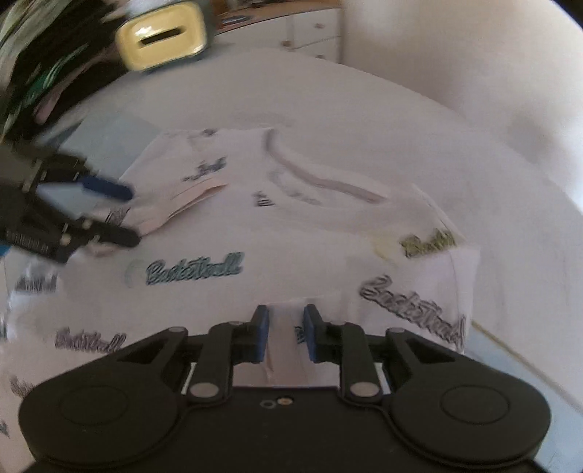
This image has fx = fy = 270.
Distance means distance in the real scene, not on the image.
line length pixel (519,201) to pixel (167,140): 40.2 cm
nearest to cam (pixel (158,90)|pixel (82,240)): pixel (82,240)
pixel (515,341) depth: 14.4 cm
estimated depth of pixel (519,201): 20.6 cm
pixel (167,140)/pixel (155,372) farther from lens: pixel (167,140)
